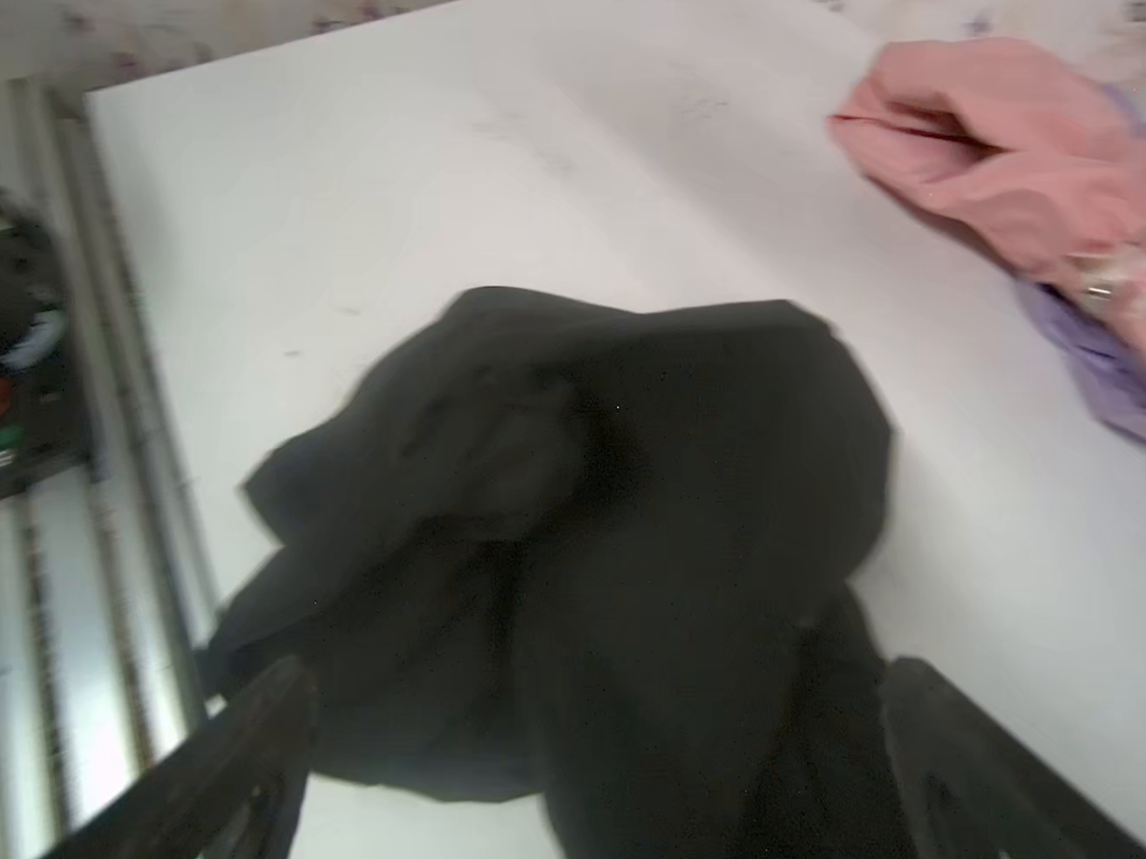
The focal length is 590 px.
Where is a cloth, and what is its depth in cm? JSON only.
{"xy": [976, 126], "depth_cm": 40.0}
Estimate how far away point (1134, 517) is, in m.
0.318
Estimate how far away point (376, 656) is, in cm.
20.2
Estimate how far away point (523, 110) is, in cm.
51.8
